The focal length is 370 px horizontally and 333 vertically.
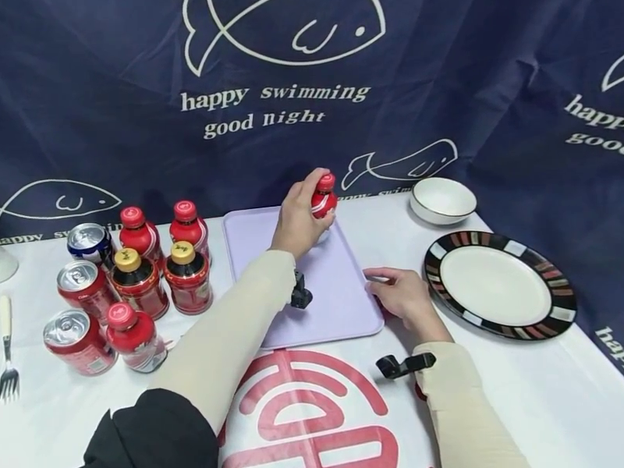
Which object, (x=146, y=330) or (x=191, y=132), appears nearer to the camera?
(x=146, y=330)

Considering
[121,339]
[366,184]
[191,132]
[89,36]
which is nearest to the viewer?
[89,36]

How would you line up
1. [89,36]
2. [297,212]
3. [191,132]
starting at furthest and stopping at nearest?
[297,212]
[191,132]
[89,36]

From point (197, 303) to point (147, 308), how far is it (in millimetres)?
72

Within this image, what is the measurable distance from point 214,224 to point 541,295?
1.777 ft

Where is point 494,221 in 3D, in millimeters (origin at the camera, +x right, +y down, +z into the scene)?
(343, -26, 792)

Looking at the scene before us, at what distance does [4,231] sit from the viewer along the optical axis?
539mm

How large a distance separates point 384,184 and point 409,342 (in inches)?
13.37

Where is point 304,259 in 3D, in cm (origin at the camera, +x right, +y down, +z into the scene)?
(-1.5, 4.9, 64.5)

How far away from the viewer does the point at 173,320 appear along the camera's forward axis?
54.3 cm

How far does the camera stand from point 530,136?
0.648m

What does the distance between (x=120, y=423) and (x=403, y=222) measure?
0.599 metres

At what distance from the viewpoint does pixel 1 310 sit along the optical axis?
0.490 metres

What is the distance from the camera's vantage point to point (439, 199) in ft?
2.389

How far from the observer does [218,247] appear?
2.089 ft

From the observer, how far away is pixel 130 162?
1.631ft

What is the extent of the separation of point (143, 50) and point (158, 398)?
0.394 metres

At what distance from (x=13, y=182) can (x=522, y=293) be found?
0.790 m

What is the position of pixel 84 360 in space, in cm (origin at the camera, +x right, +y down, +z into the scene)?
(-28.1, 17.6, 41.1)

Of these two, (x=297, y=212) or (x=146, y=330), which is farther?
(x=297, y=212)

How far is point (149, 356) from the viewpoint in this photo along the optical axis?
438 mm

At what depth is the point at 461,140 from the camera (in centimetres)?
72.1

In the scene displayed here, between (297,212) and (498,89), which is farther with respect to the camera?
(498,89)
